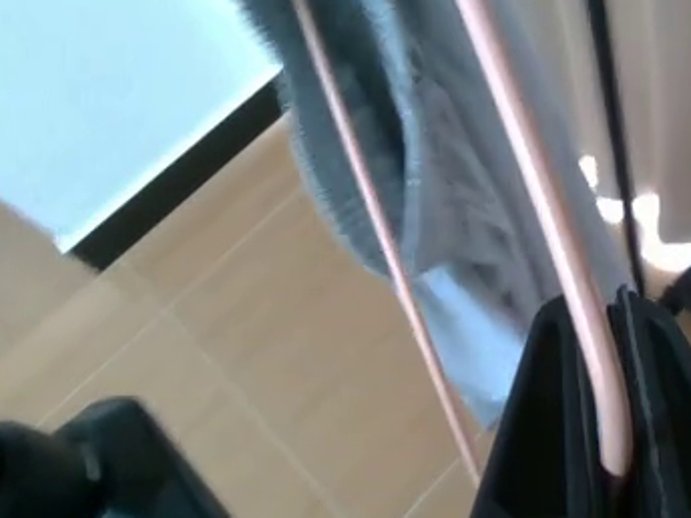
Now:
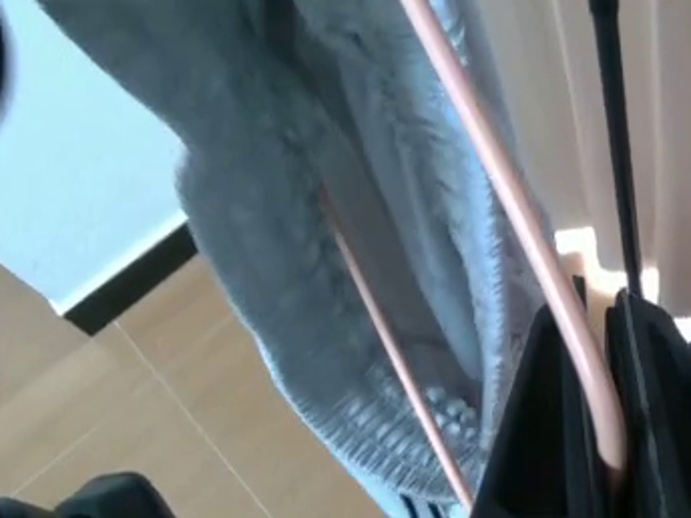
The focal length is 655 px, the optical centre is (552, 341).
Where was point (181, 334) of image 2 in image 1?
[186, 269]
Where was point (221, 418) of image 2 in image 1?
[229, 351]
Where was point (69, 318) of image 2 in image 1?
[76, 252]
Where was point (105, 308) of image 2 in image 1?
[109, 245]
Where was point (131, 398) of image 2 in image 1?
[141, 333]
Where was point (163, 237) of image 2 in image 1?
[162, 172]
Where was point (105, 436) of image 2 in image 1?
[118, 371]
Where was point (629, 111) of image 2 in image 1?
[622, 26]
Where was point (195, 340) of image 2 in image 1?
[200, 275]
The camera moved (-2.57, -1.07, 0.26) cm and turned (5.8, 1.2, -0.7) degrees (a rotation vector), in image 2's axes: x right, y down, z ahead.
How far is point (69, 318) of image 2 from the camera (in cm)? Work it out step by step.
In image 1: (76, 252)
Lens distortion: too large to triangulate
Depth by eye ≈ 155.4 cm
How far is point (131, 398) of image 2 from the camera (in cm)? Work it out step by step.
In image 1: (141, 333)
Lens distortion: small
With the camera's turn undone = (141, 333) rotated by (-5.8, -1.2, 0.7) degrees = (120, 395)
Parallax in x = 120 - 131 = -11 px
Pixels from centre = 120 - 552 = -432 px
Depth = (focal length * move right - pixels from centre * move ahead) / parallax = (655 * (-2.57) - (-432) * 0.26) / (-11) = (-1683.35 - (-112.32)) / (-11) = -1571.03 / (-11) = 142.8 cm
